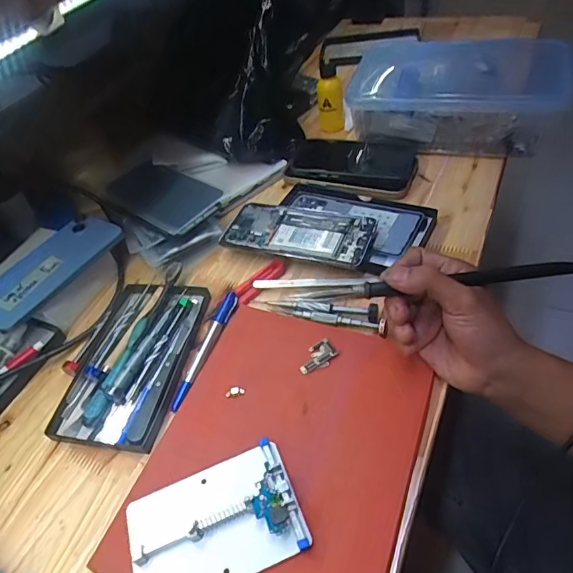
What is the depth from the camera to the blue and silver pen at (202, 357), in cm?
43.5
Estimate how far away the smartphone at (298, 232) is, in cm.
50.7
